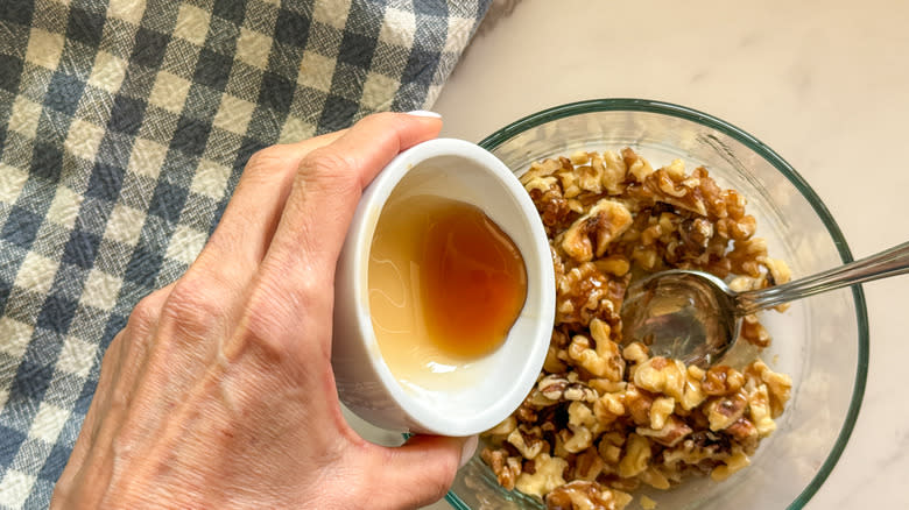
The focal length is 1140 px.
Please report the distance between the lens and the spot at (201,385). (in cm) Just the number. 27.0
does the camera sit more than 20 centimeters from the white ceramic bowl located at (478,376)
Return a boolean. True
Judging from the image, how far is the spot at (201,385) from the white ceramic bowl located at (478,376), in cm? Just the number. 7.6
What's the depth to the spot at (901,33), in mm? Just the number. 390
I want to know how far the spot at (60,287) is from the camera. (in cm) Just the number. 38.6
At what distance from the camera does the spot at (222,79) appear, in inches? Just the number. 15.2
